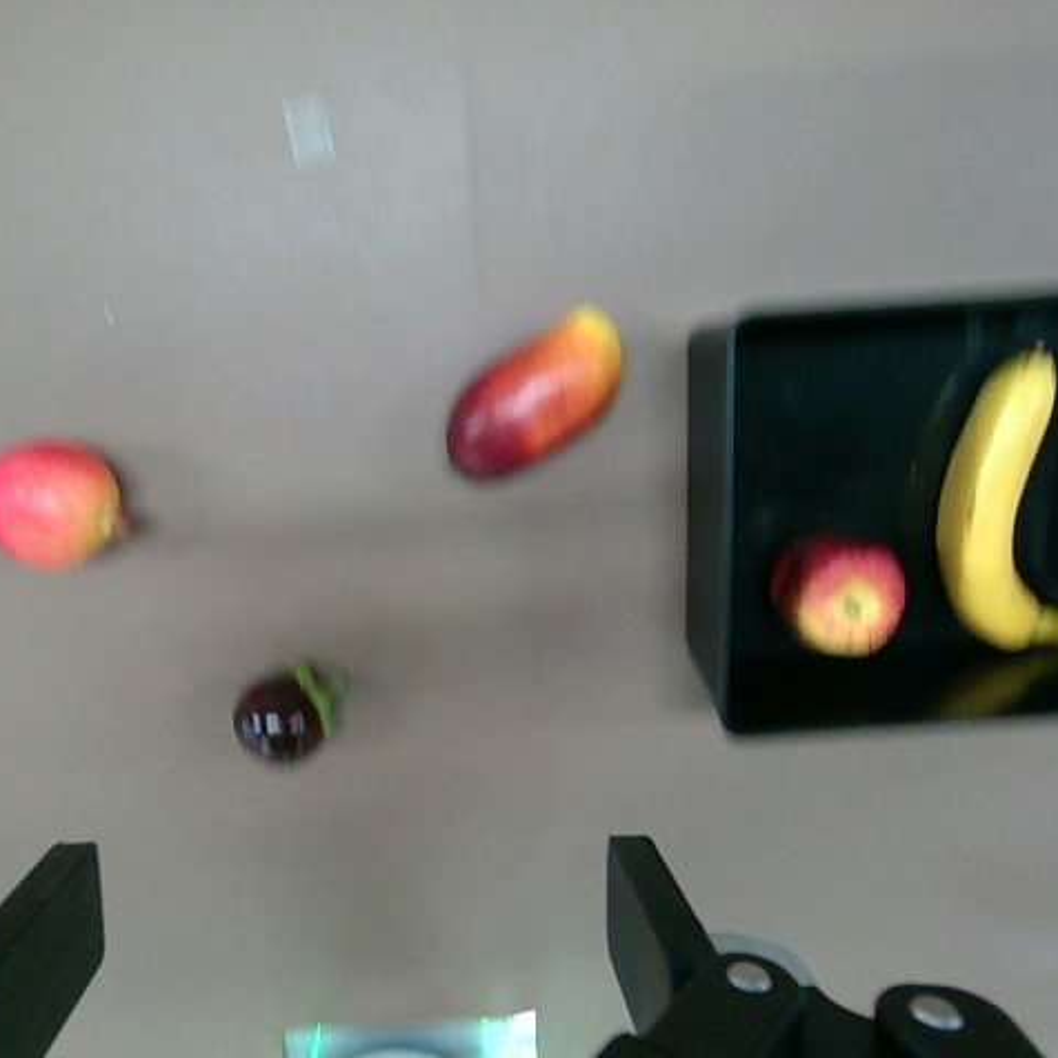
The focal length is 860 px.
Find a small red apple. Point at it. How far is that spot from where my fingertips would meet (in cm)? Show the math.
Where the fingertips would meet: at (359, 859), depth ≈ 16.4 cm
Small red apple: at (839, 585), depth ≈ 50.3 cm
Forward = object depth - fingertip depth = 50.3 - 16.4 = 33.9 cm
Right of the fingertips ≈ 26.0 cm
Down from the fingertips ≈ -3.2 cm
Total distance = √(forward² + right² + down²) = √(33.9² + 26.0² + (-3.2)²) = 42.8 cm
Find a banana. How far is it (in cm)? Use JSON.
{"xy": [992, 458], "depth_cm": 50.9}
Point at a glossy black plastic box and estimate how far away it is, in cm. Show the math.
Position in the image: (823, 412)
Opposite edges: (892, 306), (918, 718)
Size in the image = √((918 - 892)² + (718 - 306)²) = 413 px
Real size ≈ 24.6 cm
Distance from the camera = focal length × real size / size in the image = 860 × 24.6 / 413 = 51.2 cm
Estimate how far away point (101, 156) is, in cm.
50.0
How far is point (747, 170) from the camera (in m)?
0.500
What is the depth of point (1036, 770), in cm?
59.9
